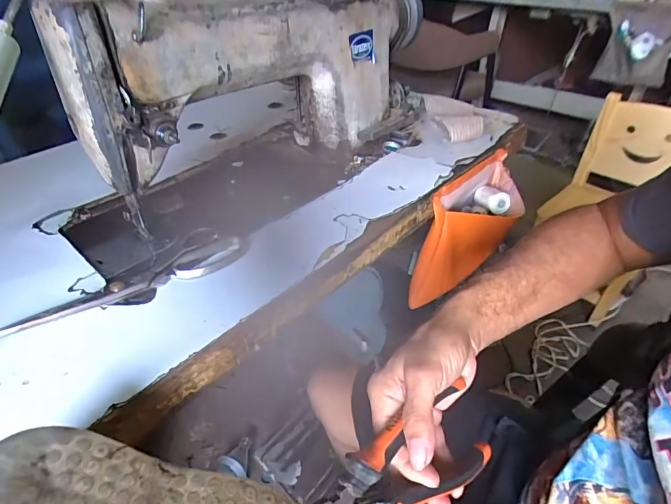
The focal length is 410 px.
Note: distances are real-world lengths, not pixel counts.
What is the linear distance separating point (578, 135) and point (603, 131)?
1101mm

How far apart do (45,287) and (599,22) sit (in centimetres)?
244.1

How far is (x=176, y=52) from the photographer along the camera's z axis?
1.212ft

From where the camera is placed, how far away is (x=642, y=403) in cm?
33.6

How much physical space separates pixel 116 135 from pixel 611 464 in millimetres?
481

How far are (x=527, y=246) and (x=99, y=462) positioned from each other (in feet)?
1.296

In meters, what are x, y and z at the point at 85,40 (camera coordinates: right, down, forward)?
(-0.194, -0.164, 0.312)

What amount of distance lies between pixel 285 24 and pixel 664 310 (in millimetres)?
1309

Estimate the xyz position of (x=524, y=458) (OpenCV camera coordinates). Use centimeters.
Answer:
(20.3, 22.2, 45.7)

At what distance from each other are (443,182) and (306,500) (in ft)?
2.424

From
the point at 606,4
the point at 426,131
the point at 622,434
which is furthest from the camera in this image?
the point at 606,4

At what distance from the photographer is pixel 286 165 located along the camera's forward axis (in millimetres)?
634

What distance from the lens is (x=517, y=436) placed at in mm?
476

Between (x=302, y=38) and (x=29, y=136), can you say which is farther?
(x=29, y=136)

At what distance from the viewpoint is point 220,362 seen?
357mm

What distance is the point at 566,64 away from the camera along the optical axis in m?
2.152

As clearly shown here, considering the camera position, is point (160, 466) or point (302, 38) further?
point (302, 38)

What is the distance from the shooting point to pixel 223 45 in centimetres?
40.1

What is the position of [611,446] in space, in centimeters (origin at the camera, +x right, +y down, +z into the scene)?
(21.2, 15.0, 33.1)

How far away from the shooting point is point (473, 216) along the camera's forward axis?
1.923 ft

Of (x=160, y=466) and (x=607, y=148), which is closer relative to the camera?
(x=160, y=466)

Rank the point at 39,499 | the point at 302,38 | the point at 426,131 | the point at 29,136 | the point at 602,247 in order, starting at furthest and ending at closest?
the point at 29,136, the point at 426,131, the point at 302,38, the point at 602,247, the point at 39,499

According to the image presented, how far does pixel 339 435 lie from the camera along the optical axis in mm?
653
